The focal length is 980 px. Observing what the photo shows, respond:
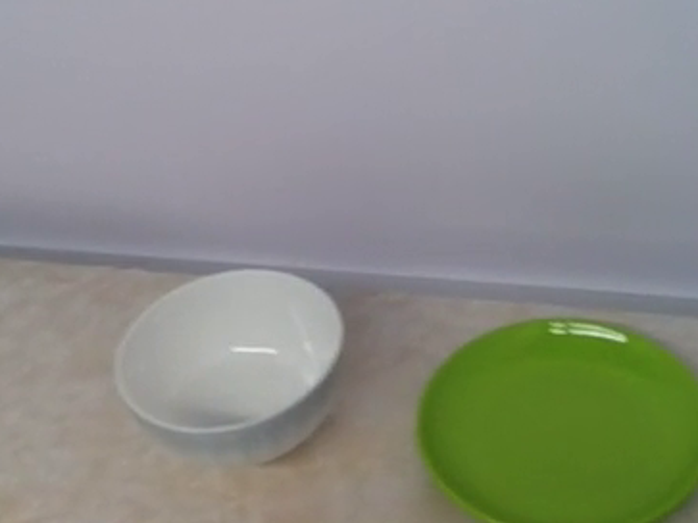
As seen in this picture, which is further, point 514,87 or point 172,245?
point 172,245

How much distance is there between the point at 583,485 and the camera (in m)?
0.47

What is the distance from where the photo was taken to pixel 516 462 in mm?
488

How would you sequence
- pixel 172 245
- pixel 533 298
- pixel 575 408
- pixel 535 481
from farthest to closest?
1. pixel 172 245
2. pixel 533 298
3. pixel 575 408
4. pixel 535 481

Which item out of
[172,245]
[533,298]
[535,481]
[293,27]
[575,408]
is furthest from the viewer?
[172,245]

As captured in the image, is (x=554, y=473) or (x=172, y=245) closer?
(x=554, y=473)

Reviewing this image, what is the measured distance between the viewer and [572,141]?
55.3 cm

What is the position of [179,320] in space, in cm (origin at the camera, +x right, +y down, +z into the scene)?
(-9.3, 3.2, 53.1)

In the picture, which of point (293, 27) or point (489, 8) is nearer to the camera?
point (489, 8)

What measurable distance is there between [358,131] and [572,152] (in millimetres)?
127

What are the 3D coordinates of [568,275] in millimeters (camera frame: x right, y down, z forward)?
(138, 9, 611)

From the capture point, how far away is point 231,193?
0.64 metres

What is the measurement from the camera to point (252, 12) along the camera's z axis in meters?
0.56

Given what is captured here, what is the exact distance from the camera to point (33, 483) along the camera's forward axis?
1.698 ft

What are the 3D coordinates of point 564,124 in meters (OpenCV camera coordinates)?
(0.122, -0.078, 0.547)

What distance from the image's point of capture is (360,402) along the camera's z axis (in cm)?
54.2

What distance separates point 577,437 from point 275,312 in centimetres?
17.4

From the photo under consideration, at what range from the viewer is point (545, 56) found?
0.53m

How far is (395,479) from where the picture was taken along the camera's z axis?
1.625 feet

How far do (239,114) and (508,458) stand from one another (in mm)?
267

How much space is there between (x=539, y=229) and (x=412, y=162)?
3.46 inches

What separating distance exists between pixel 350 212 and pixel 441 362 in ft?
0.40

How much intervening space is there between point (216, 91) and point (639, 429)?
0.32 metres
